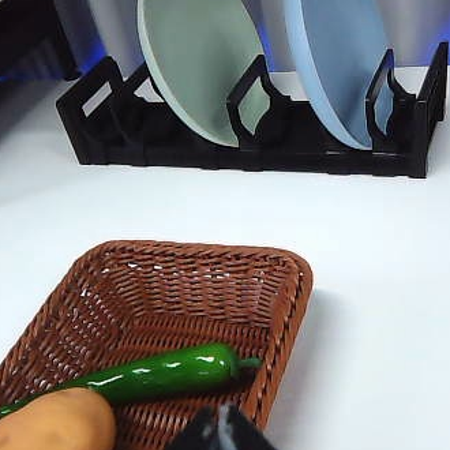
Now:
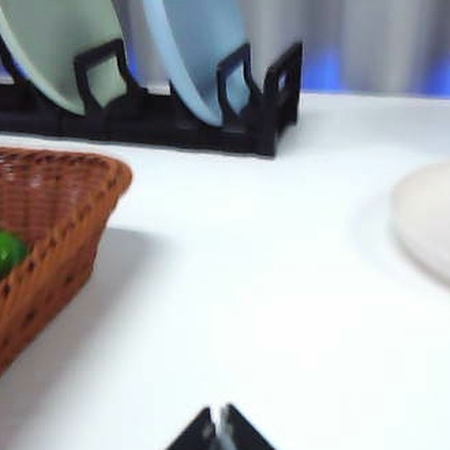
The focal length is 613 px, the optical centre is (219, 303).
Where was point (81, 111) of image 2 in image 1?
[234, 143]
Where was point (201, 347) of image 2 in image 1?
[388, 430]
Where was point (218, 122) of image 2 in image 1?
[368, 147]
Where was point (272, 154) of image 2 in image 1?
[424, 176]
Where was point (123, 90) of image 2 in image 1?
[267, 106]
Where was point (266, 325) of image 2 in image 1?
[443, 403]
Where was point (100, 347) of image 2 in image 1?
[304, 431]
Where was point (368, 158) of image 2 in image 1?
out of view
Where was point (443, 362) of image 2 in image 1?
out of view
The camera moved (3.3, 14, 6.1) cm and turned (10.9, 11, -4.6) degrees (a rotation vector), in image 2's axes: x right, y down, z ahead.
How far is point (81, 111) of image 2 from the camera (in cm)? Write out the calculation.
Same point in image 1: (234, 143)
Lens distortion: small
Corrected for the turn = (234, 143) rotated by (-10.9, -11, 4.6) degrees = (124, 259)
Parallax in y = 259 - 111 = 148 px
Pixels from centre = 259 - 303 = -44 px
Depth = (focal length * move down - pixels from centre * move ahead) / parallax = (613 * 14 - (-44) * 6.1) / 148 = (8582 - (-268.4)) / 148 = 8850.4 / 148 = 59.8 cm
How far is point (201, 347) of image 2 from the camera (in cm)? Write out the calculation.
Same point in image 1: (388, 430)
Lens distortion: small
Corrected for the turn = (388, 430) rotated by (-10.9, -11, 4.6) degrees = (257, 561)
Parallax in y = 561 - 347 = 214 px
Pixels from centre = 561 - 303 = 258 px
Depth = (focal length * move down - pixels from centre * move ahead) / parallax = (613 * 14 - 258 * 6.1) / 214 = (8582 - 1573.8) / 214 = 7008.2 / 214 = 32.7 cm
